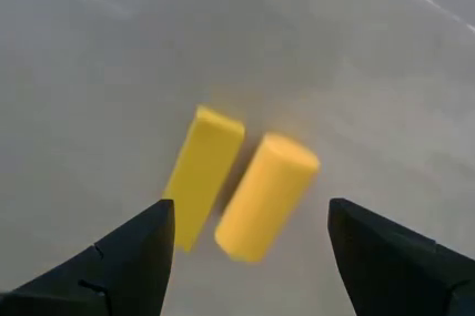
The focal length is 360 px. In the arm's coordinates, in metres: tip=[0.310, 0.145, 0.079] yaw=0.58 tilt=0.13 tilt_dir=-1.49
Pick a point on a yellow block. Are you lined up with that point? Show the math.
Yellow block: at (284, 166)
Where the gripper would land: (257, 117)
Error right in the image ≈ 0.012 m
Error up in the image ≈ -0.014 m
Image right, in the arm's axes = (cos(yaw), sin(yaw)) = (cos(0.58), sin(0.58)) = (0.836, 0.548)
Image up, in the arm's axes = (-sin(yaw), cos(yaw)) = (-0.548, 0.836)
Move = error right * image right + error up * image up = 0.012 * (0.836, 0.548) + (-0.014) * (-0.548, 0.836) = (0.018, -0.005) m
Target = tip + move = (0.310, 0.145) + (0.018, -0.005) = (0.328, 0.140) m
Length of the move = sqrt(0.018^2 + (-0.005)^2) = 0.019 m
Lined up (within 0.02 m)? 0.019 < 0.02, so yes
